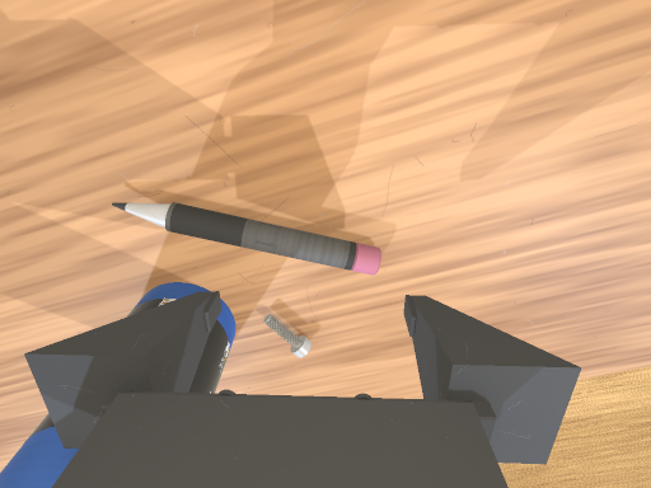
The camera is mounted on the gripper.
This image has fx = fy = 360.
Camera-to-spot at pixel (387, 282) range?
Approx. 192 mm

Depth order question: does the bolt near (285, 332) come after the marker near (258, 235) going away from the camera?
Yes

Depth to the spot at pixel (599, 214), please.
Approx. 173 mm

Which of these two is further from the camera: the spot at pixel (499, 60), the spot at pixel (94, 206)?
The spot at pixel (94, 206)

